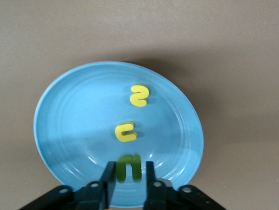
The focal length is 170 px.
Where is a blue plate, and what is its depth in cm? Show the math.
Location: (79, 127)
Edge pixels: (40, 97), (197, 168)
Size in the image = sqrt((197 - 40)^2 + (168 - 97)^2) = 172 px
True size ≈ 19.2 cm
Depth = focal length * true size / size in the image = 170 * 19.2 / 172 = 19.0 cm
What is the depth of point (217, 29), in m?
0.17
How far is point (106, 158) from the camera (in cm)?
22.5
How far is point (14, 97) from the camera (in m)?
0.20
